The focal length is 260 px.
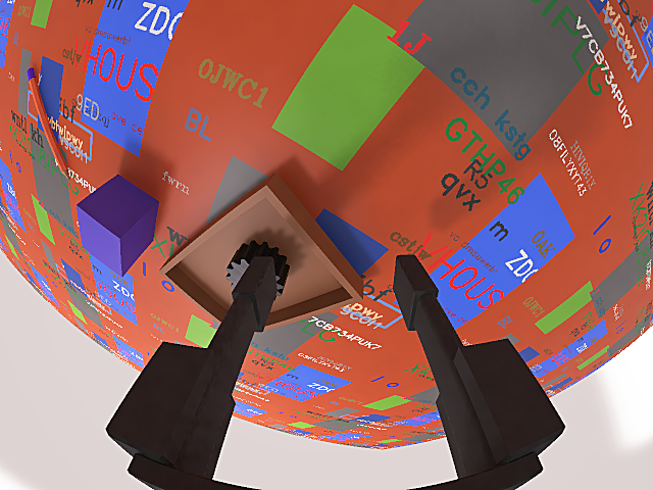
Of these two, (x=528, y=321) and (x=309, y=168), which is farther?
(x=528, y=321)

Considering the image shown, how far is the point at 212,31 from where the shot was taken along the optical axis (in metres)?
0.089

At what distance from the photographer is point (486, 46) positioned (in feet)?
0.262

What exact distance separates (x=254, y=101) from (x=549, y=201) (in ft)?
0.614

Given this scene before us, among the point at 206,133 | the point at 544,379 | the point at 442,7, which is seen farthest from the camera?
the point at 544,379

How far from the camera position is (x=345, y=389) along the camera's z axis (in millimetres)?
317

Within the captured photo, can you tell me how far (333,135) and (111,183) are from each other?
0.530ft

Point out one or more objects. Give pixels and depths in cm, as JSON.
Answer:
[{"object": "tray", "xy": [269, 228], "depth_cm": 15.8}, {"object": "cube", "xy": [117, 224], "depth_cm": 12.6}, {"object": "gear", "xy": [253, 251], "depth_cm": 16.0}]

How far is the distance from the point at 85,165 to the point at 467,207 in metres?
0.292

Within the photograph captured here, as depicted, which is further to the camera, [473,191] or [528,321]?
[528,321]

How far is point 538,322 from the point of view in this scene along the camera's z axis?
7.67 inches

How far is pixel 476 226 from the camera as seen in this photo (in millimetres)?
142

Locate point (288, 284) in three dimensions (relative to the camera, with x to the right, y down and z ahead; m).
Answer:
(-0.028, 0.029, 0.188)

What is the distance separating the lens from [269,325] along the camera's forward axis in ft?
0.659

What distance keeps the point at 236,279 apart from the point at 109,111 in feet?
0.501

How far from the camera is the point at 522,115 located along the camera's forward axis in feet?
0.315

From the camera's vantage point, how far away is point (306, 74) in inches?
4.06

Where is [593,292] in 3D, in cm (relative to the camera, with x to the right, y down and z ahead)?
(28.1, 5.0, 16.2)
